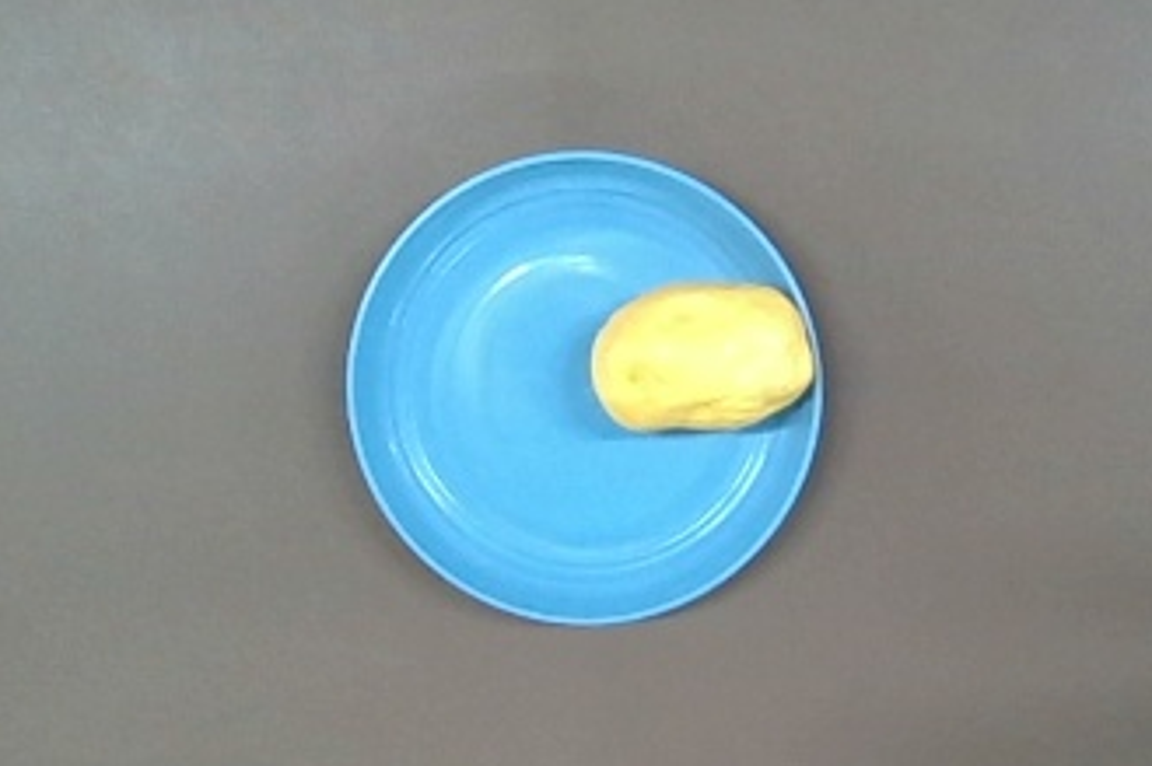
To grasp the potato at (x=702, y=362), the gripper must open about 6.0 centimeters.
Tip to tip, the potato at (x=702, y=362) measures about 9.0 centimeters.
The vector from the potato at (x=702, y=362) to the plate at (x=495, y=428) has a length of 10.1 centimeters.
